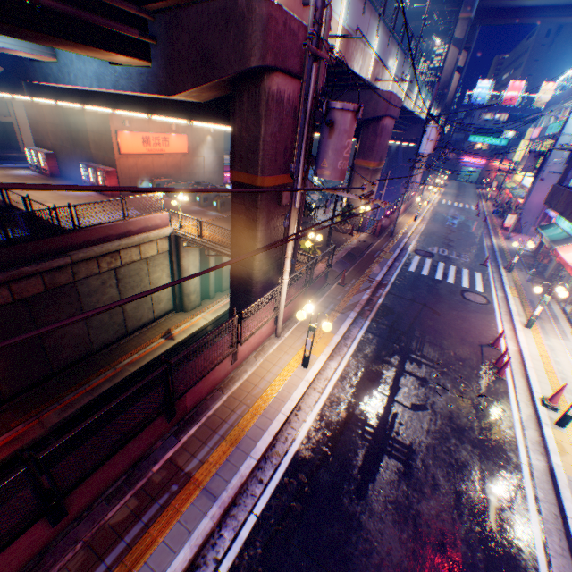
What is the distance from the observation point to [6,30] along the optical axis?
6859 mm

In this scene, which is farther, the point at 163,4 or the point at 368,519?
the point at 163,4

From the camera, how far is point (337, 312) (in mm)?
12164

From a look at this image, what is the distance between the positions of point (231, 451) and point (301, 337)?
4694 mm

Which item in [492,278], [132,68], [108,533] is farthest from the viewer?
[492,278]

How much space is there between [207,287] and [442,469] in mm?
18800

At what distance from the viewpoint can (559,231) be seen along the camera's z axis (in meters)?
16.8

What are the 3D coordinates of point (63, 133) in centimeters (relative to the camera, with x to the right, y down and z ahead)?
(-1857, -1269, 2381)

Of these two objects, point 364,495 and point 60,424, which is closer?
point 364,495

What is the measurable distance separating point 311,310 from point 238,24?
7743 millimetres

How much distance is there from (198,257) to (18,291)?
968 cm

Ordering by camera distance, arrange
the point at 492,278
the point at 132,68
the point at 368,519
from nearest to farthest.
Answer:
the point at 368,519
the point at 132,68
the point at 492,278

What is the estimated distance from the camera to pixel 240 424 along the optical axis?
23.5 ft

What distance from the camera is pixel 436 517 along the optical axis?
6070mm

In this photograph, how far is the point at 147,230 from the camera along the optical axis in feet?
55.3

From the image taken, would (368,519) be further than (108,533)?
Yes

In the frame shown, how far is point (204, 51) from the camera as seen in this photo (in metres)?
8.04

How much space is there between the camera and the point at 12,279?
38.4 ft

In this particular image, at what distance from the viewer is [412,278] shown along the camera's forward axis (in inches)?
655

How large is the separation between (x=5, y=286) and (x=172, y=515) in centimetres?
1209

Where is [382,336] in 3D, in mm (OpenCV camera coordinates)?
(3867, 2014, 11406)

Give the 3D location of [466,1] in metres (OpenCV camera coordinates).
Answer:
(23.22, -36.70, 36.88)

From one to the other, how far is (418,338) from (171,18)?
44.2 ft
